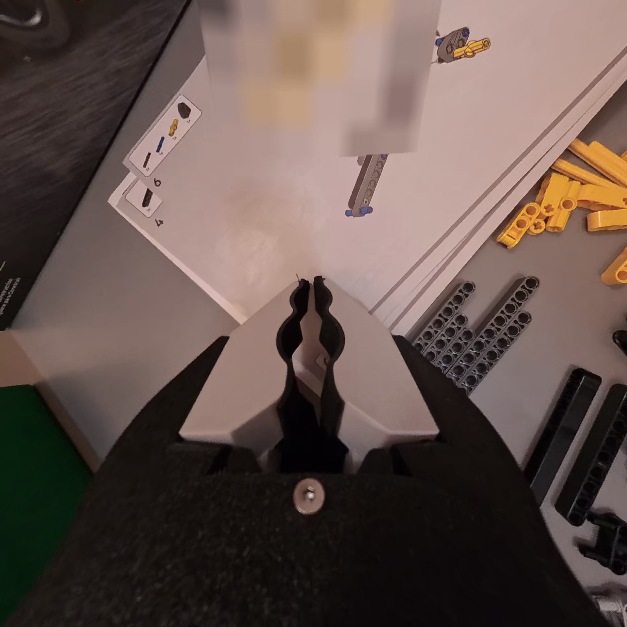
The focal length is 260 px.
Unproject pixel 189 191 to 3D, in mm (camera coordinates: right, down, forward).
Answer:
(-78, -76, 164)

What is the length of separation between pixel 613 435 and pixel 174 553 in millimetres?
183

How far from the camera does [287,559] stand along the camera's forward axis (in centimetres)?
4.2

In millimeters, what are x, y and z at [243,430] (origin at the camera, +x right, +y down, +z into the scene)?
(-17, 29, 65)

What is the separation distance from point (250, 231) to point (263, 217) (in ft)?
0.04

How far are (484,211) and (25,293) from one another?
28.8 cm

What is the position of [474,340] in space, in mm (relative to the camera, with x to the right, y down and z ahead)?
(81, 13, 132)

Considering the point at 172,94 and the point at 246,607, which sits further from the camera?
the point at 172,94

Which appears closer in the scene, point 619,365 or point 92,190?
point 619,365

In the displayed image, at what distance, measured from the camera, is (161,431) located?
65 millimetres

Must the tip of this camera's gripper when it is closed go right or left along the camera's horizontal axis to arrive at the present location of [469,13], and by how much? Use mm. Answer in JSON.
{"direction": "right", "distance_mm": 83}

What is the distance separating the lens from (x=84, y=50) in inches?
5.47

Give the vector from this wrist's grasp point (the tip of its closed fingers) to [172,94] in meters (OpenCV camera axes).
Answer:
(-0.090, -0.125, 0.015)

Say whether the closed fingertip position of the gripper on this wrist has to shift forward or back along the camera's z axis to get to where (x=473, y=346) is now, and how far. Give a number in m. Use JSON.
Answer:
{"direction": "back", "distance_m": 0.020}

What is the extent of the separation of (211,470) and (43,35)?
0.21m

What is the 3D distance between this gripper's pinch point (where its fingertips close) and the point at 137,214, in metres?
0.12

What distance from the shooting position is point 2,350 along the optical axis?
0.18m

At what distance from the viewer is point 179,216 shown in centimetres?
16.5

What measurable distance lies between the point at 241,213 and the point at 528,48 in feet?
0.57

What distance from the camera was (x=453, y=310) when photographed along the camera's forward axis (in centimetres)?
13.5

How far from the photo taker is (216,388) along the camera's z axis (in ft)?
0.25

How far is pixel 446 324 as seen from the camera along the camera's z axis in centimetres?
13.5

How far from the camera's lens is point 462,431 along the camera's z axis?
0.07 metres

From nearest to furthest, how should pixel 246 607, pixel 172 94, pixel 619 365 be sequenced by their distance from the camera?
pixel 246 607
pixel 619 365
pixel 172 94

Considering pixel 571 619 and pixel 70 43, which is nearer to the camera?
pixel 571 619

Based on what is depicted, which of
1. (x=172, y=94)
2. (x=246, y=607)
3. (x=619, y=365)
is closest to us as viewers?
(x=246, y=607)

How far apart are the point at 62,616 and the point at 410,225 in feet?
0.55
